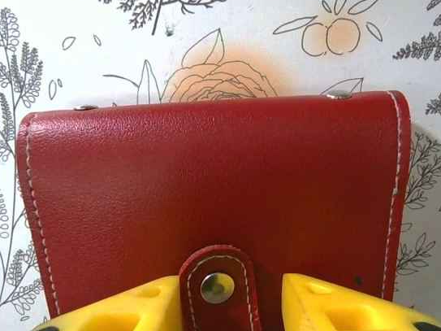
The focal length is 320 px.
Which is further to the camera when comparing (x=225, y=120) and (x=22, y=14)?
(x=22, y=14)

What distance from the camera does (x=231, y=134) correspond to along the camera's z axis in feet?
0.266

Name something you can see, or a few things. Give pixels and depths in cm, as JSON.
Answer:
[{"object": "card holder", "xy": [212, 193], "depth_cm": 8.4}]

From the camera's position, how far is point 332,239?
8.5 cm

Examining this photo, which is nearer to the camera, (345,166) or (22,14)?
(345,166)

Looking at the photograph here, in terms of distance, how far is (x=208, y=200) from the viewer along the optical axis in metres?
0.084

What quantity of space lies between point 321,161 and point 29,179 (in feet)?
0.252

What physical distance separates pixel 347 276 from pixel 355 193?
0.024m

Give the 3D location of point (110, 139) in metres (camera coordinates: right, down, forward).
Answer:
(-0.028, -0.007, 0.083)

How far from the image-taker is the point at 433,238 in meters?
0.100

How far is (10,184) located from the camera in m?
0.113

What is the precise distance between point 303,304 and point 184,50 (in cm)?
7.9

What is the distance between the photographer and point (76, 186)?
85 millimetres

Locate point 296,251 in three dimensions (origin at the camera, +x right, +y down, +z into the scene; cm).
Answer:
(2.1, 2.4, 8.6)

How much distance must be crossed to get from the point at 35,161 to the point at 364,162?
86 mm

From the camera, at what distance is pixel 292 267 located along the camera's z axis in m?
0.087

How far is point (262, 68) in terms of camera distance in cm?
9.8
